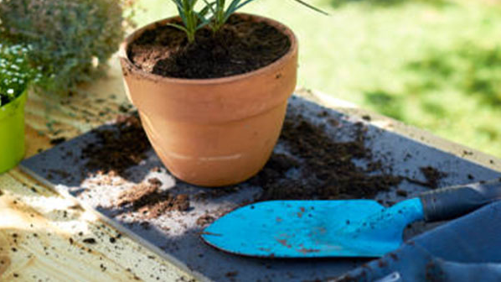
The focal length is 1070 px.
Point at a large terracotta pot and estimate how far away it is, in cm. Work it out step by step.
Position in the image: (213, 116)
Endpoints: (141, 117), (285, 111)
Size in pixels = sqrt((285 - 141)**2 + (117 - 111)**2) = 144 px
True size ~ 14.5 cm
Depth = focal length * true size / size in pixels = 1070 * 14.5 / 144 = 107.7 cm
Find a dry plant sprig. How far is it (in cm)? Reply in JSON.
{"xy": [61, 18], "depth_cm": 127.5}
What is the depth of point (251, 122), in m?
1.08
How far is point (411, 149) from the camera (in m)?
1.17
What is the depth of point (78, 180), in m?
1.14
